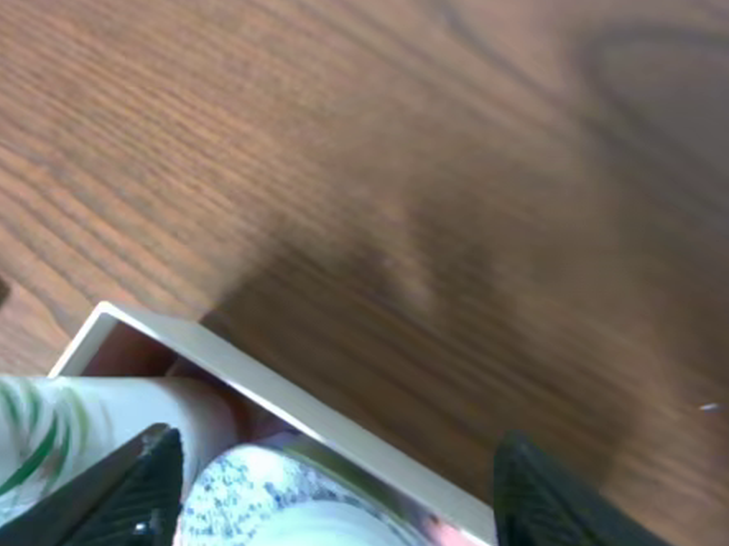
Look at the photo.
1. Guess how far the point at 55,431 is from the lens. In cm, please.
7.7cm
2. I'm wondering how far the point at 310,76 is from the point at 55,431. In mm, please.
217mm
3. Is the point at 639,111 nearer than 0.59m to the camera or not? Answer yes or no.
yes
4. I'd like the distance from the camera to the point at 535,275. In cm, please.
24.4cm
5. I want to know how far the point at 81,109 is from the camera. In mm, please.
253mm
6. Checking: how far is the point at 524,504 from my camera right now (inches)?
3.2in
